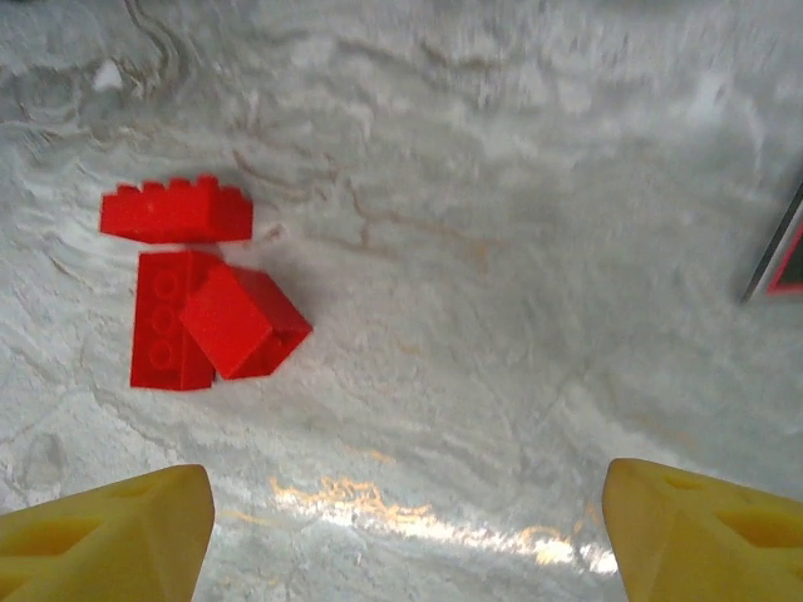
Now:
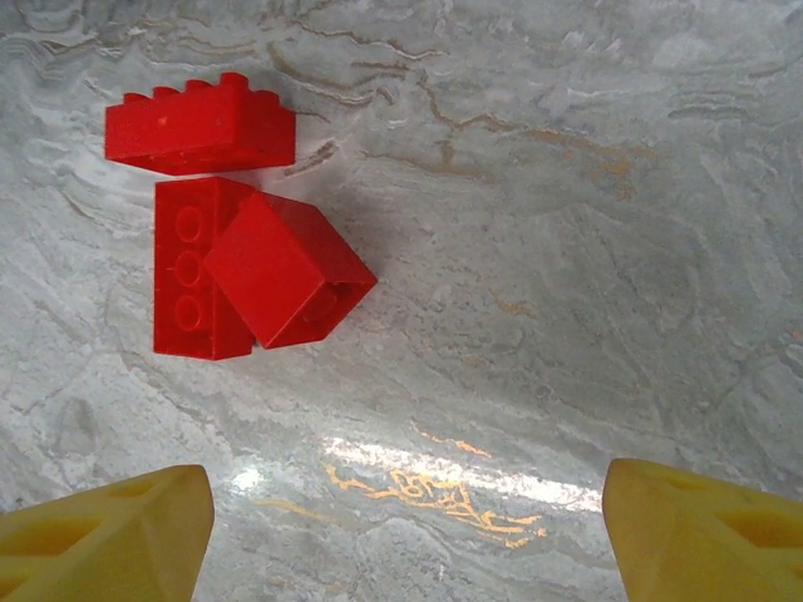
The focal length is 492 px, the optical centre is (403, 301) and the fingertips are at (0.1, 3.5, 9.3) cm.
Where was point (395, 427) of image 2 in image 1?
[325, 443]
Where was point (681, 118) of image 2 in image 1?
[517, 222]
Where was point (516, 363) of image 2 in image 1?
[413, 390]
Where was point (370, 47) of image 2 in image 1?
[311, 158]
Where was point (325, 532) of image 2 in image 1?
[267, 534]
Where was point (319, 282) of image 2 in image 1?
[268, 331]
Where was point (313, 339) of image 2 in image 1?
[262, 374]
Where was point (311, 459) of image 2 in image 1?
[258, 473]
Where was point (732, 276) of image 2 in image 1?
[550, 327]
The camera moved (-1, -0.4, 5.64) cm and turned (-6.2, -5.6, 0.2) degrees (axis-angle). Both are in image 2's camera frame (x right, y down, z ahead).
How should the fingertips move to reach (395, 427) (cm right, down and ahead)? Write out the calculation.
In image 1: (325, 443)
Lens distortion: small
With the camera's turn undone = (325, 443) rotated by (6.2, 5.6, -0.2) degrees = (375, 386)
Shift in y = 386 − 427 = -41 px
Pixels from centre = 386 − 301 = 85 px
Depth = (focal length × move down − pixels from centre × move ahead) ÷ shift = (492 × (-0.4) − 85 × 5.64) ÷ (-41) = (-196.8 − 479.4) ÷ (-41) = -676.2 ÷ (-41) = 16.5 cm
Right of the camera = (x − centre x) × depth ÷ focal length = (395 − 403) × 16.5 ÷ 492 = -0.3 cm
Down from the camera = (y − centre y) × depth ÷ focal length = (427 − 301) × 16.5 ÷ 492 = 4.2 cm
Offset = (right, down, depth) − fingertips = (-0.3, 4.2, 16.5) − (0.1, 3.5, 9.3) = (-0.4, 0.7, 7.2) cm
Would the fingertips close on that exact spot? no
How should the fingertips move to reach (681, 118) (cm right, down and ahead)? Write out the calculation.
In image 1: (517, 222)
Lens distortion: small
With the camera's turn undone = (517, 222) rotated by (6.2, 5.6, -0.2) degrees = (572, 163)
Shift in x = 572 − 681 = -109 px
Pixels from centre = 572 − 403 = 169 px
Depth = (focal length × move right − pixels from centre × move ahead) ÷ shift = (492 × (-1) − 169 × 5.64) ÷ (-109) = (-492 − 953.16) ÷ (-109) = -1445.16 ÷ (-109) = 13.3 cm
Right of the camera ≈ 7.7 cm
Down from the camera ≈ -5.0 cm
Offset = (right, down, depth) − fingertips = (7.7, -5.0, 13.3) − (0.1, 3.5, 9.3) = (7.6, -8.5, 4.0) cm
Would the fingertips close on that exact spot? no
